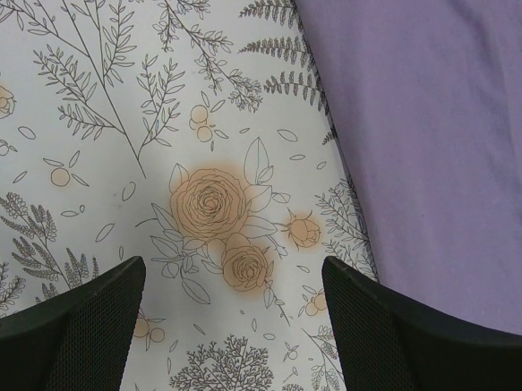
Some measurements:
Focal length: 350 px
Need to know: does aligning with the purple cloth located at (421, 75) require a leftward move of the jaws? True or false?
false

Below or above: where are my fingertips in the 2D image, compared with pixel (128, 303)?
In the 2D image, the fingertips are above pixel (128, 303).

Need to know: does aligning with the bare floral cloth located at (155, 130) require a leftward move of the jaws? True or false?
true

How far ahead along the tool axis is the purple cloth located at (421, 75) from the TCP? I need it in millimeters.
Still 108 mm.

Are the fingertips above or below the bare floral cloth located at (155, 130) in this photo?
In the photo, the fingertips are below the bare floral cloth located at (155, 130).

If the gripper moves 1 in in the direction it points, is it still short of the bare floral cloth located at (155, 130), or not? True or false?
true

